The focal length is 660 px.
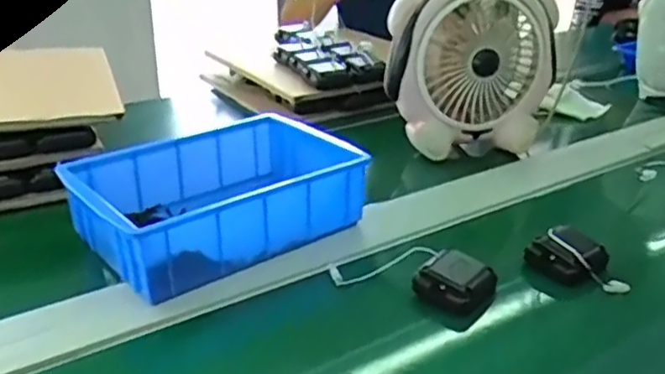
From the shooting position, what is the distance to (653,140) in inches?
42.79

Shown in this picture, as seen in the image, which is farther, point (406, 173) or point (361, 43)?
point (361, 43)

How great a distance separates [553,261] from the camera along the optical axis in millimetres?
685

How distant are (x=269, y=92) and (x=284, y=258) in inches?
17.99

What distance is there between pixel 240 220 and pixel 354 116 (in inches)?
16.44

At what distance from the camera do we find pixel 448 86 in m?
0.989

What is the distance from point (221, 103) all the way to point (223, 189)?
1.598 feet

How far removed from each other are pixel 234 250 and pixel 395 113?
39.7 centimetres

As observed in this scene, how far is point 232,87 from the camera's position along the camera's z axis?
122.4 cm

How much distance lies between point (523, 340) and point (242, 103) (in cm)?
64.7

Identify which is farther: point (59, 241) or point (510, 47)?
point (510, 47)

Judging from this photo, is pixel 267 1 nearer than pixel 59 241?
No

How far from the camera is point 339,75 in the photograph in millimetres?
1080

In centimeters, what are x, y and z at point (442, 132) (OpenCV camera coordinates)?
(15.7, -7.9, 94.1)

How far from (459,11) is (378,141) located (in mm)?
235

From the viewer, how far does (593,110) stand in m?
1.156

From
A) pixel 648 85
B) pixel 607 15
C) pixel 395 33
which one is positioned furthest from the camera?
pixel 607 15

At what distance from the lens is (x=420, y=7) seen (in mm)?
918

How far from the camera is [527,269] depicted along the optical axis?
71.7 cm

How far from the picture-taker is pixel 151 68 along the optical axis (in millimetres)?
2457

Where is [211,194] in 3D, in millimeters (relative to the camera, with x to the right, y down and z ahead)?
(-153, 9, 827)

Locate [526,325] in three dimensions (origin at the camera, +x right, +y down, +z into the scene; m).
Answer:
(0.319, 0.228, 1.076)

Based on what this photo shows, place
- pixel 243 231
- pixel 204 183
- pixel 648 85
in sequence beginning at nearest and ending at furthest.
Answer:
pixel 243 231, pixel 204 183, pixel 648 85
